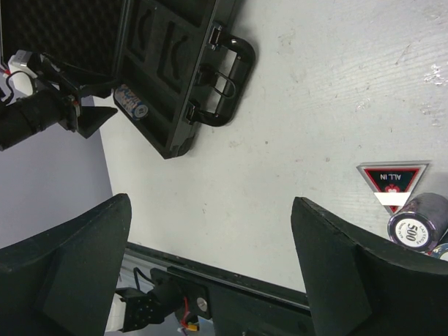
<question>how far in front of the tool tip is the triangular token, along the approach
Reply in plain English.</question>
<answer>Looks like 12.2 centimeters.</answer>
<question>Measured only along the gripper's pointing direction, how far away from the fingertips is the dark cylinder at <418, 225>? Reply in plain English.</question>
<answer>That'd be 5.1 centimeters.</answer>
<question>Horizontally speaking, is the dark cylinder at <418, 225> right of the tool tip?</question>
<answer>yes</answer>
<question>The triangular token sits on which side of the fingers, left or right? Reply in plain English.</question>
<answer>Easy: right.</answer>
